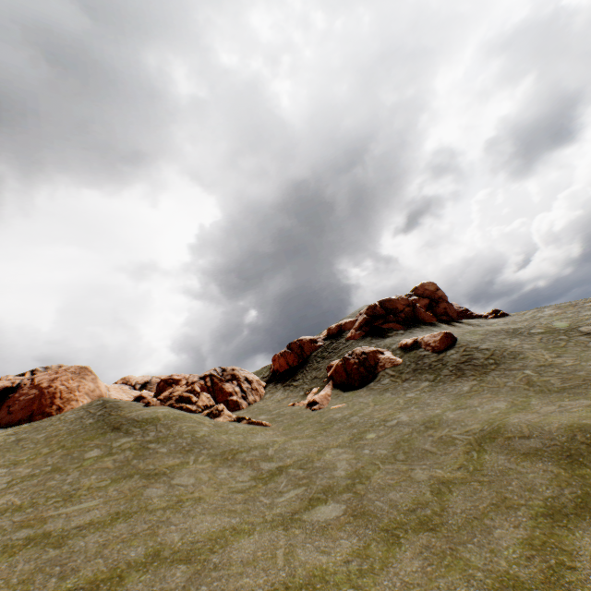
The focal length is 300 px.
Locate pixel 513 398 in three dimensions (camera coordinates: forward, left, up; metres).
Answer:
(16.27, -12.02, -5.67)

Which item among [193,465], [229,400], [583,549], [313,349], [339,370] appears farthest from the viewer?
[313,349]

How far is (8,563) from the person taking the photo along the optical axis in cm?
864

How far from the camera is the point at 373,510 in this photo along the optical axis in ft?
33.3

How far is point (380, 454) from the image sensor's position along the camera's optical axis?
46.1 feet

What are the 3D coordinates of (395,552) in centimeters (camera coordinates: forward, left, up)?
(826, -280, -719)

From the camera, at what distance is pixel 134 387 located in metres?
60.0

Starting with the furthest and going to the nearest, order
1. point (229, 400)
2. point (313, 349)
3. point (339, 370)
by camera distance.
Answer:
point (313, 349) → point (229, 400) → point (339, 370)

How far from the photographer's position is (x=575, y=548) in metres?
7.20

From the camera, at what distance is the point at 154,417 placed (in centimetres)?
2084

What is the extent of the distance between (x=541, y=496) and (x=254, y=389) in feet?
97.6

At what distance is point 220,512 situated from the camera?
1089 centimetres

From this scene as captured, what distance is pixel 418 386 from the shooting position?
74.0 ft

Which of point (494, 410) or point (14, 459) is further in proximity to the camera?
point (14, 459)

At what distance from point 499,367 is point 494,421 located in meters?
8.57

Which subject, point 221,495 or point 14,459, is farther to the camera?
point 14,459

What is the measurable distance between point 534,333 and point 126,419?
3270 cm

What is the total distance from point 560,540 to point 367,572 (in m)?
4.98

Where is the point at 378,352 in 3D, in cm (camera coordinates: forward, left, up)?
(2958, -827, -568)

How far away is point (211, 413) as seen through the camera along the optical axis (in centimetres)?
2400

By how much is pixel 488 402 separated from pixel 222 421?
17.4 m

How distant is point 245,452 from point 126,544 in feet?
24.9

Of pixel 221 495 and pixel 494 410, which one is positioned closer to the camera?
pixel 221 495
